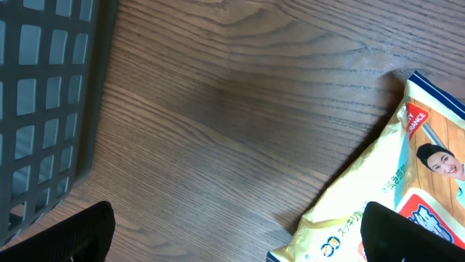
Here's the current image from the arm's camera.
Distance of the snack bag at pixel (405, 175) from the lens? around 7.2 inches
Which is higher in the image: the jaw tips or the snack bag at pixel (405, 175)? the snack bag at pixel (405, 175)
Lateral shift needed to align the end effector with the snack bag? right 5.3 inches
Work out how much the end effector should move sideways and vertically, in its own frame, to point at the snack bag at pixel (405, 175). right 5.3 inches and down 1.5 inches
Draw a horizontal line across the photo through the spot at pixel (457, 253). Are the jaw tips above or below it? above
